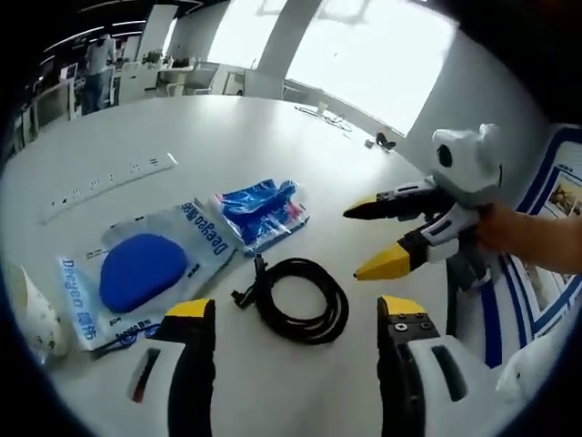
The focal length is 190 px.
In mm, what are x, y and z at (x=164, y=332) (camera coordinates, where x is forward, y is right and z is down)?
(61, -62, 54)

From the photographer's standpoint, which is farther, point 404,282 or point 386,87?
point 386,87

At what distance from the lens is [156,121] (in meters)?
0.383

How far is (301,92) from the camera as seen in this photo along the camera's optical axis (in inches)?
79.74

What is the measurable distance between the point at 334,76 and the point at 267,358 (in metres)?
2.530

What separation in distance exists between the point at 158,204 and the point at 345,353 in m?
0.299

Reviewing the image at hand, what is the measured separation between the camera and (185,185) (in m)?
0.259

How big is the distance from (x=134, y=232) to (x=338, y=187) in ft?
1.340

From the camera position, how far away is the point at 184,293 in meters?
0.146

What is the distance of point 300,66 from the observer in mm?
1962

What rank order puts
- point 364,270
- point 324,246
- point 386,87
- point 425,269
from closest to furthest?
1. point 364,270
2. point 324,246
3. point 425,269
4. point 386,87

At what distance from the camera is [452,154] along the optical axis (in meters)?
0.125

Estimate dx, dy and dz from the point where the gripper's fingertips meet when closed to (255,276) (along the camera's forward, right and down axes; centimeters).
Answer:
(7.8, -4.3, 1.5)

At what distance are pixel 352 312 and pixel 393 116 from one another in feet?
6.985

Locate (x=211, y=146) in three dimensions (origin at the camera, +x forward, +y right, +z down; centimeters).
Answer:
(37.2, -18.8, -15.7)

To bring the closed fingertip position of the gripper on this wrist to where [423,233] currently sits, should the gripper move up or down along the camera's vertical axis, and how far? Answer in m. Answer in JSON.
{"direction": "up", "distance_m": 0.037}

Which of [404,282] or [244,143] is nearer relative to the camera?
[404,282]

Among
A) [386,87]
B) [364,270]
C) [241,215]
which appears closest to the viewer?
[364,270]

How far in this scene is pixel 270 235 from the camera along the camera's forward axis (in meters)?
0.244

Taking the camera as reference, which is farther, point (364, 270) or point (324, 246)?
point (324, 246)

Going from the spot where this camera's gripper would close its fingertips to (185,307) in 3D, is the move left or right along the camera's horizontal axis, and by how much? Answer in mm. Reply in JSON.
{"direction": "left", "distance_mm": 60}

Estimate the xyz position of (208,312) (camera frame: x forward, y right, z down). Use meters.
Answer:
(0.087, -0.048, 0.052)

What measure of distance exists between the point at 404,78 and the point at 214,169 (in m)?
2.182

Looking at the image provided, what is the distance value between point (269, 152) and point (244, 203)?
24.3 cm

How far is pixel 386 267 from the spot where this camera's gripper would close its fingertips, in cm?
7.0

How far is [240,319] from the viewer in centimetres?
16.1

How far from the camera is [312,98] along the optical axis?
2050 millimetres
